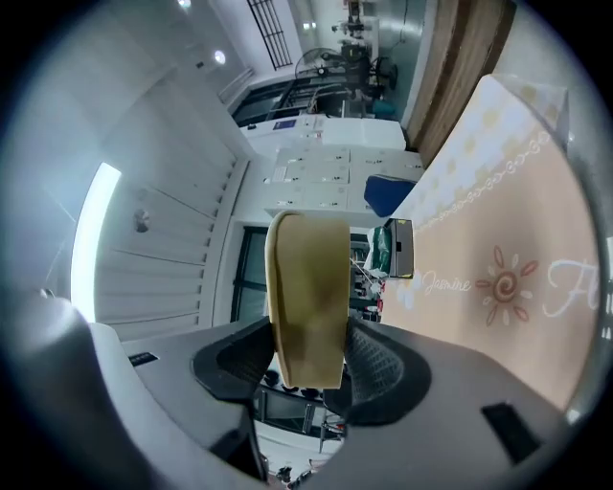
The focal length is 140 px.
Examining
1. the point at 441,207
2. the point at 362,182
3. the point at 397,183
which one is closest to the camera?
the point at 441,207

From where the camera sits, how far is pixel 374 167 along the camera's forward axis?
5.136 feet

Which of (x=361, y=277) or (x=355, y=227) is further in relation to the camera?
(x=361, y=277)

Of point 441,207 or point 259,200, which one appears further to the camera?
point 259,200

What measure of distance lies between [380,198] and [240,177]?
8.551ft

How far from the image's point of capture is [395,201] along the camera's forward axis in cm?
112.2

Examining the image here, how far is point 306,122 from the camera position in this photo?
8.886ft

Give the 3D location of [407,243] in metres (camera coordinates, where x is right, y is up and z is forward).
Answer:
(0.352, 0.014, 0.467)

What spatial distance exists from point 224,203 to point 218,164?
0.748 m

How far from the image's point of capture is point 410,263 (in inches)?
17.74

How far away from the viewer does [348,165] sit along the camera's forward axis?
5.346 ft

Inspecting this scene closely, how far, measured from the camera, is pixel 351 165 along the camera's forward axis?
63.94 inches

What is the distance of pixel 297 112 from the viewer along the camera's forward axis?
325.1cm

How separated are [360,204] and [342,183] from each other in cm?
34.0

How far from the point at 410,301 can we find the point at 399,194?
0.951 meters

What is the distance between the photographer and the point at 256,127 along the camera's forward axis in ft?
9.907

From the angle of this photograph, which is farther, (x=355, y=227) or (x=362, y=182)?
(x=355, y=227)

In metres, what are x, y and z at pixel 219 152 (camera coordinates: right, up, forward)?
(-1.665, 1.756, 2.145)

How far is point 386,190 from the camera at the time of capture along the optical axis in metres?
1.104

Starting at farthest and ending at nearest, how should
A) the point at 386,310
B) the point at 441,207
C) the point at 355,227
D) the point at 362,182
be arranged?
the point at 355,227, the point at 362,182, the point at 386,310, the point at 441,207

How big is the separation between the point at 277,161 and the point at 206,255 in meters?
1.950

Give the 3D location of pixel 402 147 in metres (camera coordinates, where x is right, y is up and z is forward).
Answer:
(1.248, 1.344, 1.529)

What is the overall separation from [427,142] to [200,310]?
4.199 metres
